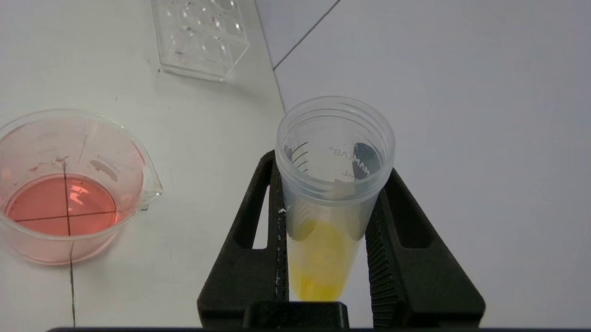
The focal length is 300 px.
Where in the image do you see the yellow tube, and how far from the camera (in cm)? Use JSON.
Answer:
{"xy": [328, 193], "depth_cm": 8.9}

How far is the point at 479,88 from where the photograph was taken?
0.260 m

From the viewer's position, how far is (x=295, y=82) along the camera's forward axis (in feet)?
1.446

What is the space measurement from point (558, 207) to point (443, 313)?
223 mm

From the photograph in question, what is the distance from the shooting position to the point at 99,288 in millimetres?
239

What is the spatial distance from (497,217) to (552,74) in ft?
0.383

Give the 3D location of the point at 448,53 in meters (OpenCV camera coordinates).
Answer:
(0.141, -0.109, 0.279)

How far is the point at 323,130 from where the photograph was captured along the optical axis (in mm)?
120

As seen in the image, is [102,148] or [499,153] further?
[499,153]

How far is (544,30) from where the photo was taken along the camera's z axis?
22.6 centimetres

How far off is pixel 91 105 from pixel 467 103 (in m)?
0.352

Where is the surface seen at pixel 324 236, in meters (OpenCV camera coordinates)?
(0.009, 0.023, 0.103)

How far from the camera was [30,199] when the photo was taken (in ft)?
0.754

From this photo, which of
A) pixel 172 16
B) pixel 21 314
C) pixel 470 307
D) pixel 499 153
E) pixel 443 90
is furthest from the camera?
pixel 172 16

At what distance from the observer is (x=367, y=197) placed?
92mm

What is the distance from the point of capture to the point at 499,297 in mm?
247

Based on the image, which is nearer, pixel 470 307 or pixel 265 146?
pixel 470 307

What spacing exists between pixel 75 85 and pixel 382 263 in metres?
0.328
